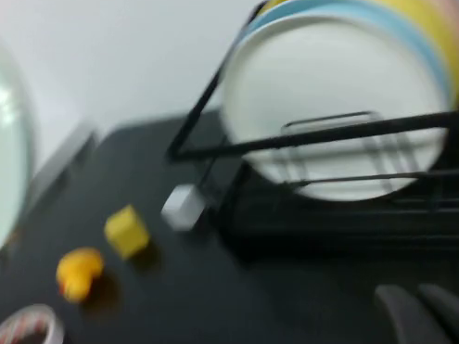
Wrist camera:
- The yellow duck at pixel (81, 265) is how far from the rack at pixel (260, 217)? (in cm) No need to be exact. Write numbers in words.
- Twenty-one centimetres.
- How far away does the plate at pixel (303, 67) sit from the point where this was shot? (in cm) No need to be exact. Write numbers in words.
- Forty-seven centimetres.
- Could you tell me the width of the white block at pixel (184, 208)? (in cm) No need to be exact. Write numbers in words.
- Four centimetres.
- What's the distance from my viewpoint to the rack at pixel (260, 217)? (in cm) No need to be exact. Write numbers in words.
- Fifty-seven centimetres.
